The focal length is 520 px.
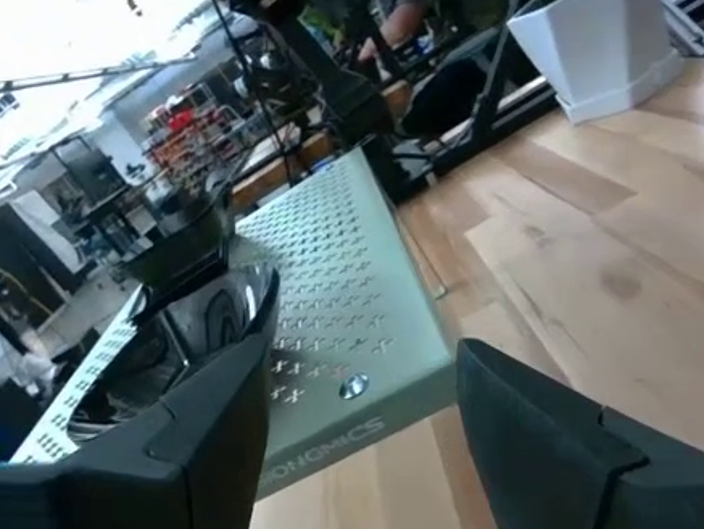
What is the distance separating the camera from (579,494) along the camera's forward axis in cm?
6.6

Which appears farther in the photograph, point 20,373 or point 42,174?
point 42,174

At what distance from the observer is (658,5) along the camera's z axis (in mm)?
560

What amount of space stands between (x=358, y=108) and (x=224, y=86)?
371.9 cm

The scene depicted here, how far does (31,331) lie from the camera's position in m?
3.451

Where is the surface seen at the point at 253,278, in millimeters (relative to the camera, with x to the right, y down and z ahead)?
(-40, 6, 211)

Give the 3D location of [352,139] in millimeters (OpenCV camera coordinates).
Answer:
(-1, -171, 720)

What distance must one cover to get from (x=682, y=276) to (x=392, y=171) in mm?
451

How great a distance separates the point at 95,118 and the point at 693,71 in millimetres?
4677

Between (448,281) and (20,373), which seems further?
(20,373)

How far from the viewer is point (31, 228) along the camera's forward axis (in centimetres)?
364.6

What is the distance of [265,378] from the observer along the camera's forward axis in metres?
0.092

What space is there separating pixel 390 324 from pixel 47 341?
3.939 m

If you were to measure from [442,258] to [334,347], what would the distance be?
34.9 centimetres

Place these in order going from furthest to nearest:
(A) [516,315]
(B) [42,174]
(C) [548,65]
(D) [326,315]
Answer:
(B) [42,174]
(C) [548,65]
(A) [516,315]
(D) [326,315]

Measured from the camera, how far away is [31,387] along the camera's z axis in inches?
131.63

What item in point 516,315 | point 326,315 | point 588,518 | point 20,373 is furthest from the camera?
point 20,373

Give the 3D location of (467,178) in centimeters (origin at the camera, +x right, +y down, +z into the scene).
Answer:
(14.1, -10.5, 64.9)

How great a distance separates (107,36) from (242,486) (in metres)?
4.952

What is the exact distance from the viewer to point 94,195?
13.132 ft

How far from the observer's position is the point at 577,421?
0.234 ft

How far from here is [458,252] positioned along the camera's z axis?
1.670ft

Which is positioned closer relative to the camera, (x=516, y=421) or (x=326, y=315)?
(x=516, y=421)
